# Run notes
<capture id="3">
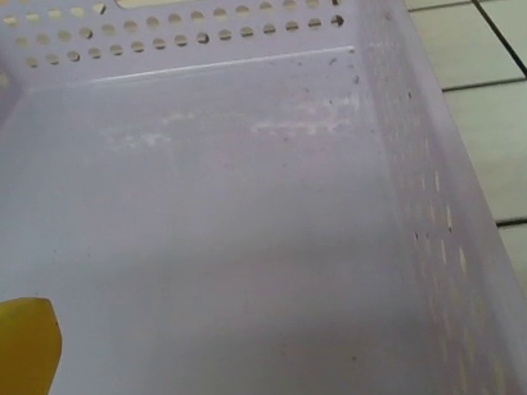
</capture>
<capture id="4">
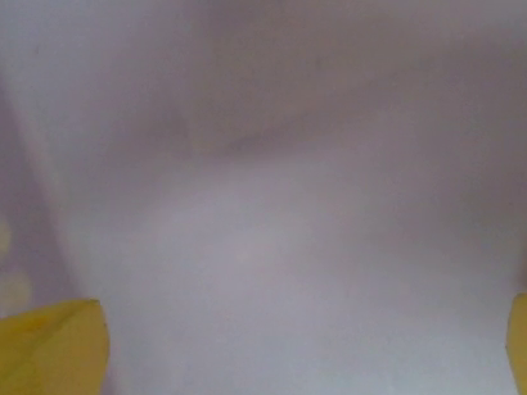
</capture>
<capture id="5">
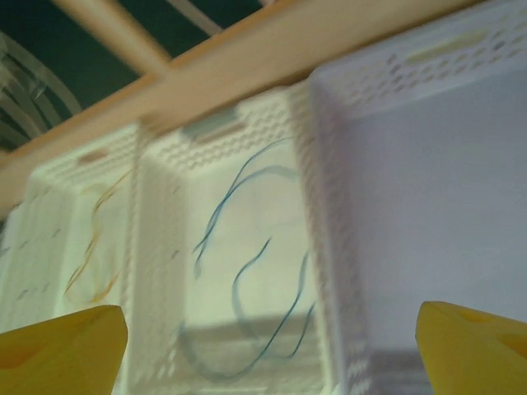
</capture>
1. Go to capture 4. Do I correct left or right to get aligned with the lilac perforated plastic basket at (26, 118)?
left
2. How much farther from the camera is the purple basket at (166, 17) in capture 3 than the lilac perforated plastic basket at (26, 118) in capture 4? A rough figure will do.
189 millimetres
